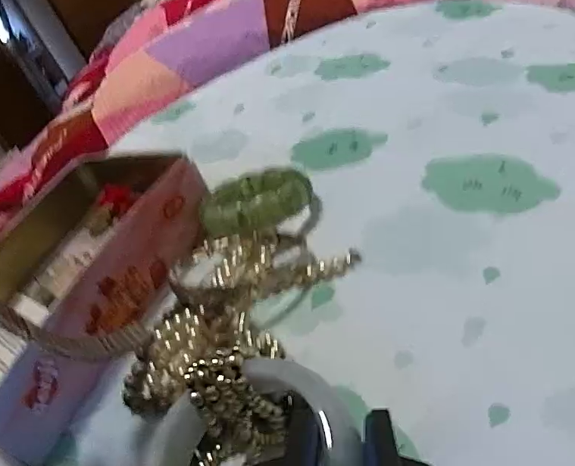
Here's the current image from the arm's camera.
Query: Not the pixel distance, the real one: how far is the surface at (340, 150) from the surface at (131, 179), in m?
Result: 0.155 m
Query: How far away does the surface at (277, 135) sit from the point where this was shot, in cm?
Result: 33.8 cm
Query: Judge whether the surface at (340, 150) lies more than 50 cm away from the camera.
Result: no
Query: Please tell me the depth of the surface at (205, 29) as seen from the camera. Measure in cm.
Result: 88.2 cm
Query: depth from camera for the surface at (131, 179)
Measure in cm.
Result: 33.2 cm
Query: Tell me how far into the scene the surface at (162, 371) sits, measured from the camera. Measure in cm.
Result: 20.7 cm
